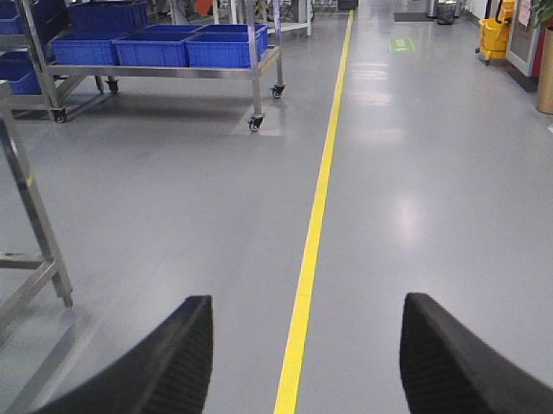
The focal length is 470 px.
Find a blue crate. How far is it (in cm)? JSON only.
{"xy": [154, 48], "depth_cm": 301.6}
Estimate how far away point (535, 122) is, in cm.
312.6
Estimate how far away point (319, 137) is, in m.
2.995
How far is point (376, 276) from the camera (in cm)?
177.6
